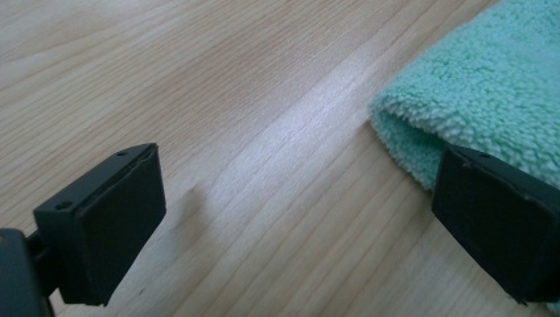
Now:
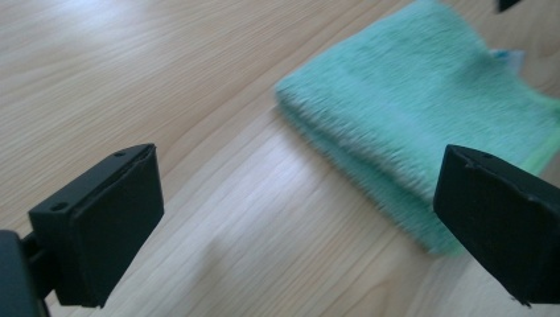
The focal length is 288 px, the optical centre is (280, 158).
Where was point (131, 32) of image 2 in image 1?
[155, 0]
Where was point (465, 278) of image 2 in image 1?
out of view
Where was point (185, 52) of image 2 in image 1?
[229, 30]
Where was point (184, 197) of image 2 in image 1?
[240, 247]
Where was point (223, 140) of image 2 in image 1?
[288, 164]
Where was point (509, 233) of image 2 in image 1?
on the gripper
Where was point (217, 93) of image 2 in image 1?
[275, 93]
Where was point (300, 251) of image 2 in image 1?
out of view
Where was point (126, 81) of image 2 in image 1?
[153, 73]
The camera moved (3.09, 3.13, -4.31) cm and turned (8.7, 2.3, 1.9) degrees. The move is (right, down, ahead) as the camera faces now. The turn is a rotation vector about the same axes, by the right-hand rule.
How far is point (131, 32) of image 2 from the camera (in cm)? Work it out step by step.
Match in image 1: (155, 0)
Lens distortion: small
With the camera's turn undone = (155, 0) rotated by (-8.7, -2.3, -1.9) degrees = (146, 55)
Shift in y = 55 − 32 = 23 px
Pixels from centre = 55 − 158 = -103 px
Depth = (focal length × move down − pixels from centre × move ahead) / shift = (288 × 3.13 − (-103) × (-4.31)) / 23 = (901.44 − 443.93) / 23 = 457.51 / 23 = 19.9 cm
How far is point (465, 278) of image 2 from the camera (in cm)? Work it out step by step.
Match in image 1: out of view, so can't triangulate
Depth ≈ 13.6 cm
